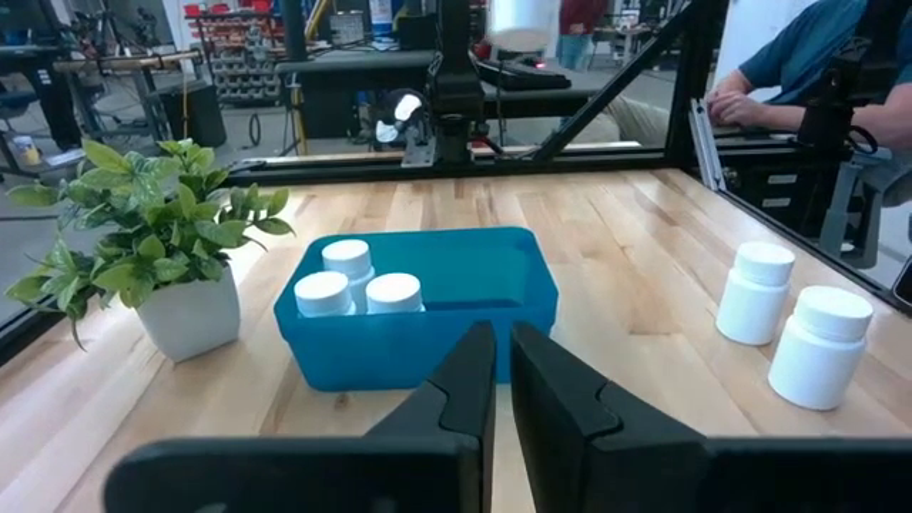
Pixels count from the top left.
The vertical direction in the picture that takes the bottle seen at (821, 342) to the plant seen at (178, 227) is up.
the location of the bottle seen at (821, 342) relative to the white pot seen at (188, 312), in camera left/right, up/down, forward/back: 42 cm right, 1 cm down and 6 cm back
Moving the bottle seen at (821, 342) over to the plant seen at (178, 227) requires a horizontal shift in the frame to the left.
